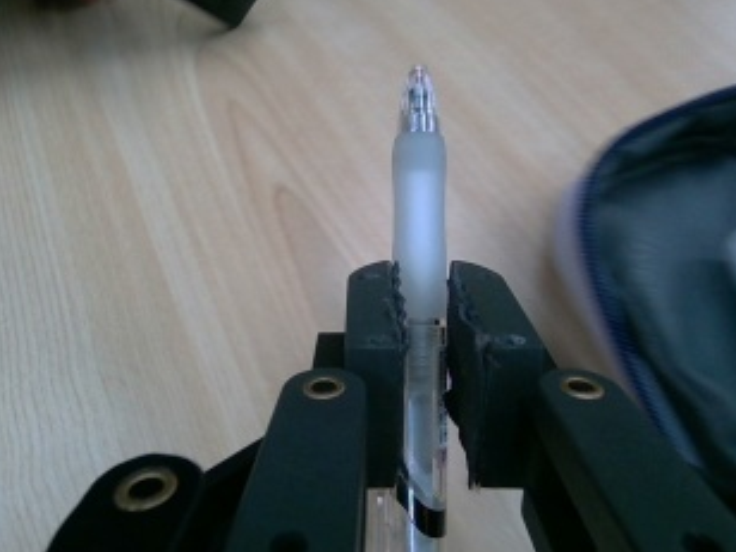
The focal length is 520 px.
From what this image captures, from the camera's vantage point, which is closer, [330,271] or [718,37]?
[330,271]

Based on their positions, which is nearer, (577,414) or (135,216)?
(577,414)

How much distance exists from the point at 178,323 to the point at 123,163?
7.4cm

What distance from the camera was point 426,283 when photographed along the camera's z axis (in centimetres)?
9.6

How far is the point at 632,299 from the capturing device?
142 millimetres

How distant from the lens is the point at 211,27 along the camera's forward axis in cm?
23.5

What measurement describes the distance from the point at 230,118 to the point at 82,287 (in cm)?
8.4

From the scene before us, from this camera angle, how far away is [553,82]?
21.0 cm

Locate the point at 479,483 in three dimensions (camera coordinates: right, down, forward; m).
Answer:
(0.017, 0.031, 0.078)

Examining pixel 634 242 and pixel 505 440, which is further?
pixel 634 242

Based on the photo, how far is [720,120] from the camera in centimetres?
15.5

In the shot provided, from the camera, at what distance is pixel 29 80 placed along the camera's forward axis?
220 mm

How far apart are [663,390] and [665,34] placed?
0.569 ft

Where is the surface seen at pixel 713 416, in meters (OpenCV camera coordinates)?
(0.087, 0.035, 0.128)

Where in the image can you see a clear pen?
(419, 209)

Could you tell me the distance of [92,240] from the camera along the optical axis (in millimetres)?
177

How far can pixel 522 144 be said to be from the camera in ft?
0.635

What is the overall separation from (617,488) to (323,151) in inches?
6.43
